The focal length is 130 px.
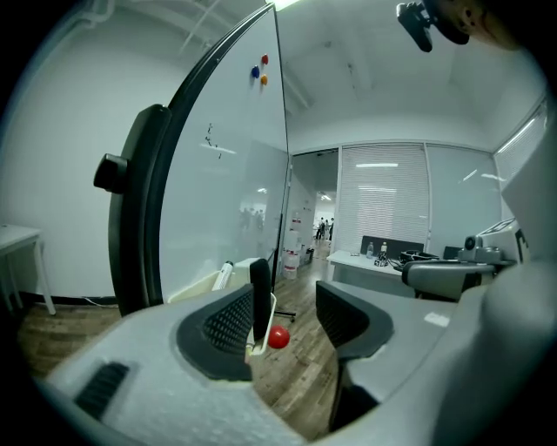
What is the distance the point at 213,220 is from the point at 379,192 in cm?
196.2

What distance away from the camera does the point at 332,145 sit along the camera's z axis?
1.893 metres

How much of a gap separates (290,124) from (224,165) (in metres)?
2.984

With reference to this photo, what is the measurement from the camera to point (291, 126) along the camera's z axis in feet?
7.811

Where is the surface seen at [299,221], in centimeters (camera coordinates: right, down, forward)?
(39.6, 2.0, 287.9)

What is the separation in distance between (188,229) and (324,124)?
2702 mm

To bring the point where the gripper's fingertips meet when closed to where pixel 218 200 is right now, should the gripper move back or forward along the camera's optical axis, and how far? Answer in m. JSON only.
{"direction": "forward", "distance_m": 0.073}

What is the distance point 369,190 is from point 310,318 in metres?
1.800

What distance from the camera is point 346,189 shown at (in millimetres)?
1755

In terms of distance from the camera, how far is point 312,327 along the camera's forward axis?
115.9 centimetres

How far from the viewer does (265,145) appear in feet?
1.303

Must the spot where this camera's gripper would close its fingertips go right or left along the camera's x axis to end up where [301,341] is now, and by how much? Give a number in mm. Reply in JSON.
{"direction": "right", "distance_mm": 174}

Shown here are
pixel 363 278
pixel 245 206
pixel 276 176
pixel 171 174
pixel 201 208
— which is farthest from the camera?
pixel 363 278

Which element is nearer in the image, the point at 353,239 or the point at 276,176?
the point at 276,176

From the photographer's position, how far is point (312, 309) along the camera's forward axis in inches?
57.62

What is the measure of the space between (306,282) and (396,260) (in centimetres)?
151.7

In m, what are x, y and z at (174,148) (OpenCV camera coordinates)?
(-0.097, -0.065, 0.089)

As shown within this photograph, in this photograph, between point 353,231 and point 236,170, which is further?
point 353,231

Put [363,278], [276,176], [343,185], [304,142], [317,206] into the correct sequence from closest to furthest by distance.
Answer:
[276,176]
[363,278]
[343,185]
[304,142]
[317,206]

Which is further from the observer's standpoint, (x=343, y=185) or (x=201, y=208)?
(x=343, y=185)

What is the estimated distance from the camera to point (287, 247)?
2.562 meters

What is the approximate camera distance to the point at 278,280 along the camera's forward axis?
2.181 meters

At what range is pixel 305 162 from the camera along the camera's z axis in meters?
2.639

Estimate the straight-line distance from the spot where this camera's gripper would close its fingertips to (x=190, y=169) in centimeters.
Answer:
15.0

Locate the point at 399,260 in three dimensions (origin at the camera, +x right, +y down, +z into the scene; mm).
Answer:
(1163, 397, 1004)

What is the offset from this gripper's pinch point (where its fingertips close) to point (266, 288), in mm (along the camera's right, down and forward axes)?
(-28, 35, 48)

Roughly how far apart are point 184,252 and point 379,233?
1.915 metres
